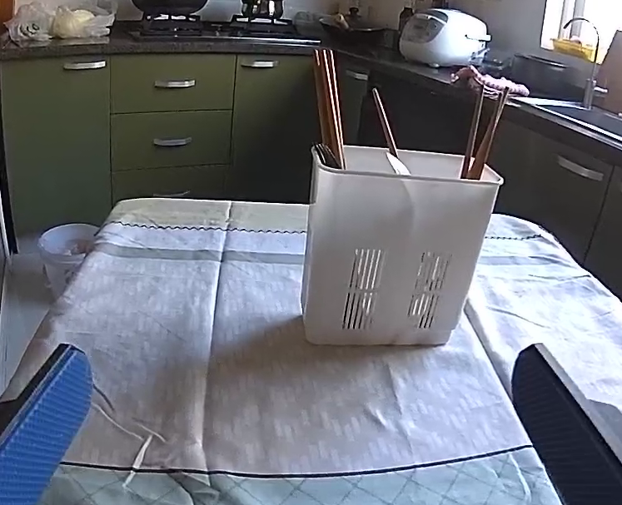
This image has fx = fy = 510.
What's the distance to the spot at pixel (519, 284) from the camera position? Roughly is fine. -> 55 centimeters.
Who is nearer to the camera, the tabletop near (221, 330) or the spot at pixel (564, 253)? (Use "N/A" if it's out of view.) -> The tabletop near (221, 330).
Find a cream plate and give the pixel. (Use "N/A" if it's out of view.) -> N/A
